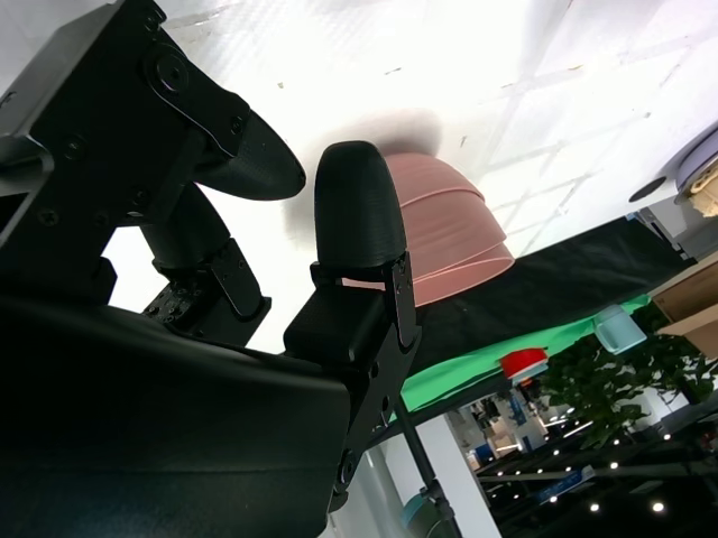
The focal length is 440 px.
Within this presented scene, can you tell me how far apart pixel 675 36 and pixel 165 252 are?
1.374 feet

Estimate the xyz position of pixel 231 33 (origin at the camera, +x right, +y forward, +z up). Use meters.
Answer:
(-0.059, 0.197, 0.108)

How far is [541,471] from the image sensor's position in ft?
15.96

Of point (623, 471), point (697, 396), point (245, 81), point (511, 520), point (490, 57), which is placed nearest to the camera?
point (245, 81)

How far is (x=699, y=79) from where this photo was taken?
42.7 cm

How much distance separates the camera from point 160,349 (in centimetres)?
6.2

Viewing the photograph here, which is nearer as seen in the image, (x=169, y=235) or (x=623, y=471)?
(x=169, y=235)

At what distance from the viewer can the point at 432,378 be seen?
882mm

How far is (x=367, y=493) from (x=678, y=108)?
1725 millimetres

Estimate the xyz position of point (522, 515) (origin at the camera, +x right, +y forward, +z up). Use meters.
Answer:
(1.763, 4.827, -2.677)

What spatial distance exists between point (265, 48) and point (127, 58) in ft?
0.51

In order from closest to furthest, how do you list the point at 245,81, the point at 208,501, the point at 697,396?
1. the point at 208,501
2. the point at 245,81
3. the point at 697,396

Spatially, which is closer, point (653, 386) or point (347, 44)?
point (347, 44)

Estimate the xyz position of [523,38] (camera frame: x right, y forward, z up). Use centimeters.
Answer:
(10.2, 27.8, 14.8)

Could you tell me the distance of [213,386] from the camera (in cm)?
6.7

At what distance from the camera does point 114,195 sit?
0.07 metres

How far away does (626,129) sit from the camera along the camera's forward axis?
46.1cm

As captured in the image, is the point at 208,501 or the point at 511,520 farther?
the point at 511,520

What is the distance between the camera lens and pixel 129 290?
0.34 metres

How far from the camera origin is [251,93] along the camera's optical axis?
231 mm

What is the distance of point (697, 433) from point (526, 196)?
4492 mm

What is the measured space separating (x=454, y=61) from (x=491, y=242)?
115 mm
